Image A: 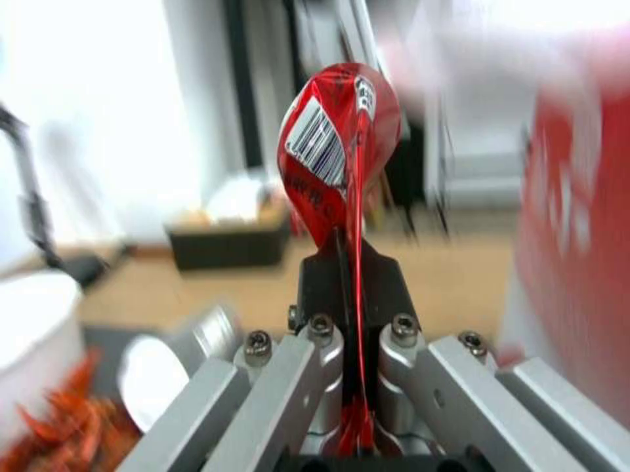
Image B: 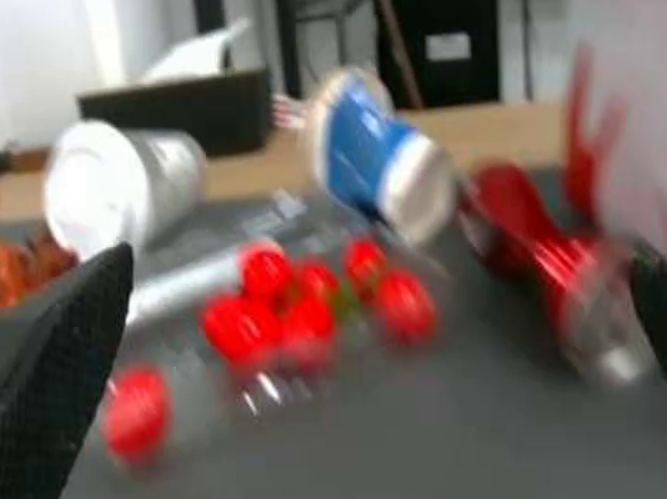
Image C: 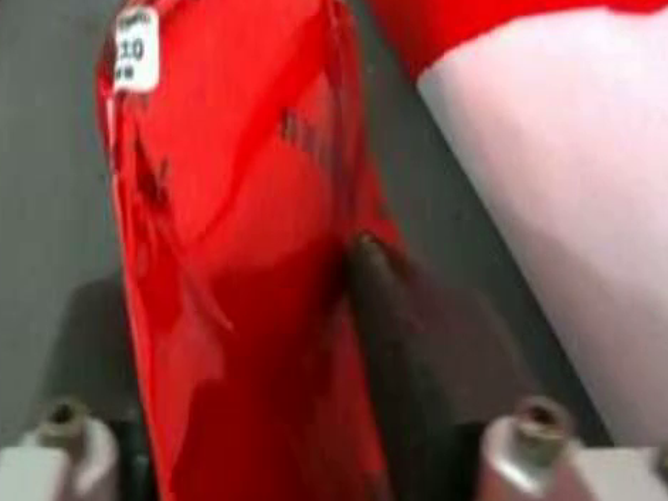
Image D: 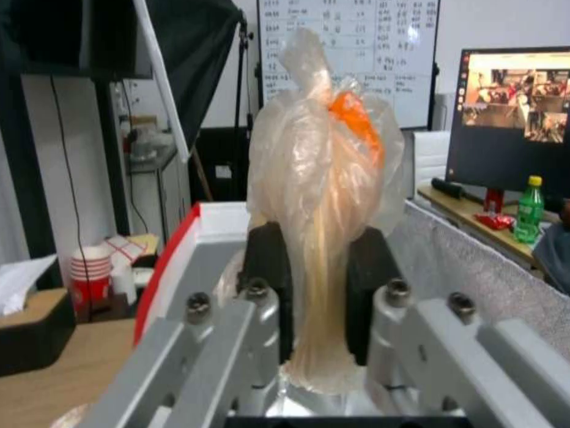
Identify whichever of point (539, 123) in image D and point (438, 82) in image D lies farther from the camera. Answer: Point (438, 82) in image D.
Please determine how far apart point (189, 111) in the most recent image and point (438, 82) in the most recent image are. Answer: That's roughly 218.6 centimetres.
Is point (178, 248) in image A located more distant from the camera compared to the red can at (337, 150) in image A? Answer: yep
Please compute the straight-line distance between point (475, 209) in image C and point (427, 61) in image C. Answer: About 2.9 centimetres apart.
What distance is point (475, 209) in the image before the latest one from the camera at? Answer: Looks like 17.2 centimetres.
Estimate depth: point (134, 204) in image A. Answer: The depth is 70.3 centimetres.
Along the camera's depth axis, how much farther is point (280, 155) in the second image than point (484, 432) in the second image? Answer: That's about 45.9 centimetres.
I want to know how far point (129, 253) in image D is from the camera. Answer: Approximately 111.7 centimetres.
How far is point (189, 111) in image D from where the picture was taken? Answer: Roughly 110.1 centimetres.
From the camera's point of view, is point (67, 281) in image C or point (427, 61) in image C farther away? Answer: I think point (427, 61) in image C.
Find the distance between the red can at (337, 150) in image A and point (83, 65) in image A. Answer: roughly 74.9 centimetres
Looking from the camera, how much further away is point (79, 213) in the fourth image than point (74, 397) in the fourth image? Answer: Estimated 47.4 centimetres.
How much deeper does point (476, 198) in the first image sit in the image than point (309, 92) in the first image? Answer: About 234.0 centimetres further away.
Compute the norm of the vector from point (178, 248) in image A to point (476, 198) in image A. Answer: Somewhere around 240.9 centimetres.
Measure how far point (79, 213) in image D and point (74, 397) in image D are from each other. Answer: Best guess: 62.2 centimetres.
